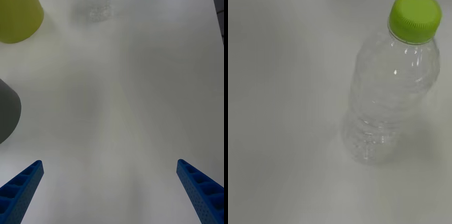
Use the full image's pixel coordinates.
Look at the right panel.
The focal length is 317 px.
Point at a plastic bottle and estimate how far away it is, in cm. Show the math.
Location: (389, 90)
Opposite edges: (357, 57), (424, 95)
Apparent size = sqrt((424 - 357)^2 + (95 - 57)^2) = 77 px
True size ≈ 5.9 cm
Depth = focal length * true size / apparent size = 317 * 5.9 / 77 = 24.3 cm
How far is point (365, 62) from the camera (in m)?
0.229
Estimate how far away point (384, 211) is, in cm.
35.2
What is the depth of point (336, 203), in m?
0.350
